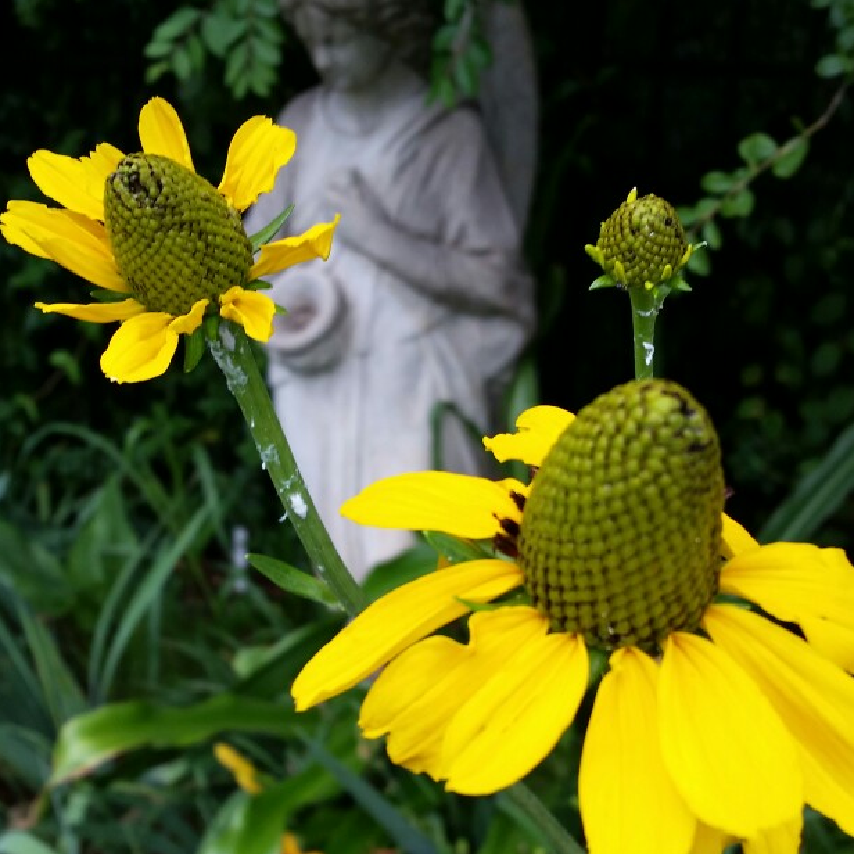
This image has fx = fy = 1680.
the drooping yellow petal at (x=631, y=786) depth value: 0.276 m
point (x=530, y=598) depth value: 0.310 m
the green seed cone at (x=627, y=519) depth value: 0.292 m
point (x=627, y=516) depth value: 0.292 m
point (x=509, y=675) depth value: 0.289 m
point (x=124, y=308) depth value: 0.334 m
